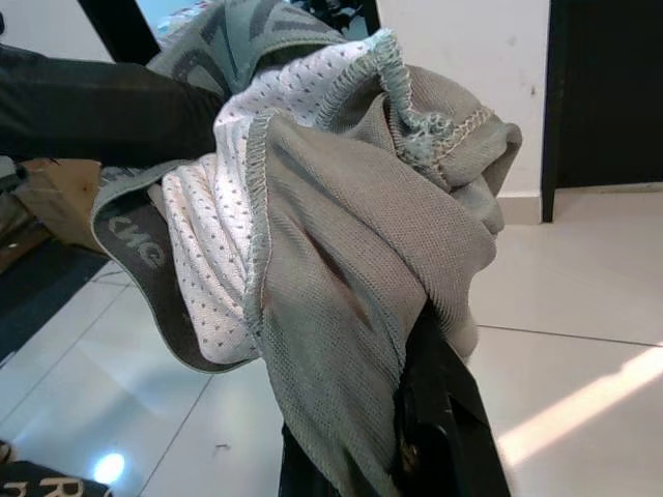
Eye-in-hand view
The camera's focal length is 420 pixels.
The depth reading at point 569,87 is 35.1 inches.
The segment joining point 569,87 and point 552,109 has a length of 3.3 inches.
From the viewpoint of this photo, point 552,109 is 33.8 inches away.
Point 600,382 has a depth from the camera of 30.6 inches.
